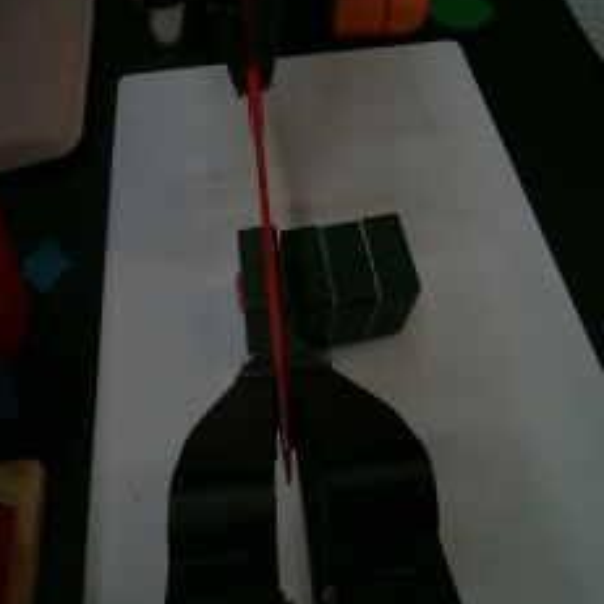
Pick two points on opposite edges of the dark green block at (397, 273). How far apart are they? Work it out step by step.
Physical size ≈ 1.9 cm
Edges: (377, 276), (416, 272)
Size in the image = √((416 − 377)² + (276 − 272)²) = 39 px
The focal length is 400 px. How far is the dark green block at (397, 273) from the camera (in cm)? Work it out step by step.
Distance from the camera = focal length × physical size / size in the image = 400 × 1.9 / 39 = 19.5 cm
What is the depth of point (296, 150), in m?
0.286
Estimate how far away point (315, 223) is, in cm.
26.3
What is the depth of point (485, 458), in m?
0.208
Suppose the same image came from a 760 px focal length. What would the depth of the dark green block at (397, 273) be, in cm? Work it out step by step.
Distance from the camera = focal length × physical size / size in the image = 760 × 1.9 / 39 = 37.0 cm
